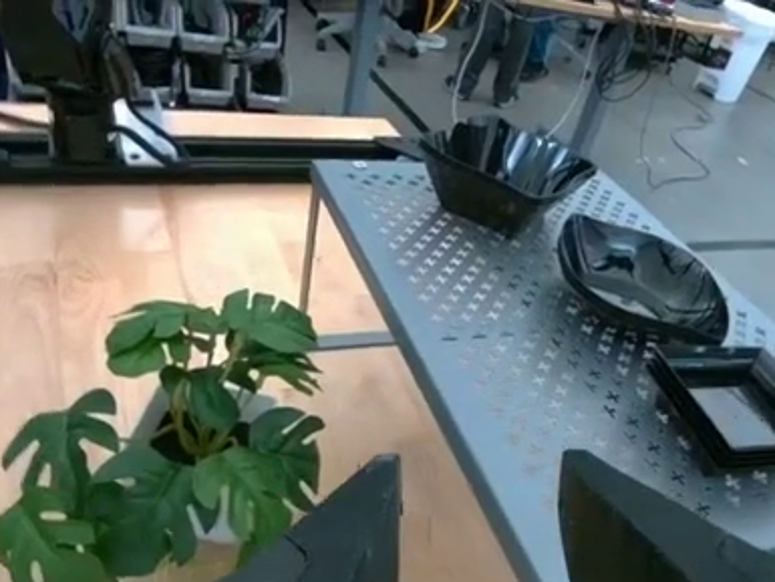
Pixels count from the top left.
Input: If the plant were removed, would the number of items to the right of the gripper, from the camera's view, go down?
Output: No
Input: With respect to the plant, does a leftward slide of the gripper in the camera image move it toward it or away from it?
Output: Toward it
